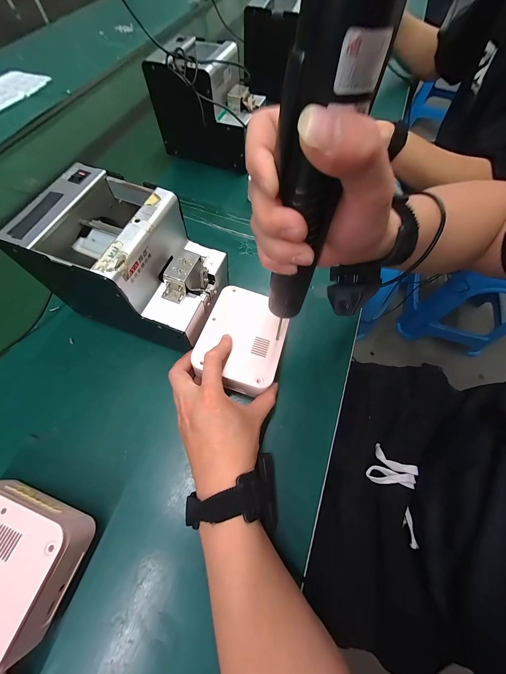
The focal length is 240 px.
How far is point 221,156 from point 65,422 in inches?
20.78

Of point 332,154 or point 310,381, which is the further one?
point 310,381

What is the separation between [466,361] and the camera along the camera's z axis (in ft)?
3.611

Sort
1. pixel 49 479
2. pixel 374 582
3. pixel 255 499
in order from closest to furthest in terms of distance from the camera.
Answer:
pixel 255 499
pixel 49 479
pixel 374 582

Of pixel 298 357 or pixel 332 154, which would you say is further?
pixel 298 357

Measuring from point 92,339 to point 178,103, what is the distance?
424 mm

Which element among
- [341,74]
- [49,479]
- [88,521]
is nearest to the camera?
[341,74]

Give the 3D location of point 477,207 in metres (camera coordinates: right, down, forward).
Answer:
(0.236, -0.136, 0.255)

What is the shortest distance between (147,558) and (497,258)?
19.42 inches

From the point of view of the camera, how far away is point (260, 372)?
0.278 m

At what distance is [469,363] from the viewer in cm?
109.6

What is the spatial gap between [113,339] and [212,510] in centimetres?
25.3

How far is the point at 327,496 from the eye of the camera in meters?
0.388

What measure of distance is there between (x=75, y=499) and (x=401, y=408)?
499 millimetres

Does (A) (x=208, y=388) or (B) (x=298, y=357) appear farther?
(B) (x=298, y=357)

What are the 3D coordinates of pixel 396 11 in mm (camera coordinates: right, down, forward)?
(51, -115, 86)

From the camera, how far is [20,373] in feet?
1.044

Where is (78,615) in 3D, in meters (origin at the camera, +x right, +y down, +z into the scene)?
(-0.164, 0.261, 0.228)

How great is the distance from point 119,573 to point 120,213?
394 millimetres

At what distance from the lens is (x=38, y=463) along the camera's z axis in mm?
272

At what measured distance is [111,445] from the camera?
285mm

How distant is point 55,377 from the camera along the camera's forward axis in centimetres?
31.9

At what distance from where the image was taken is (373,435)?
0.440 m
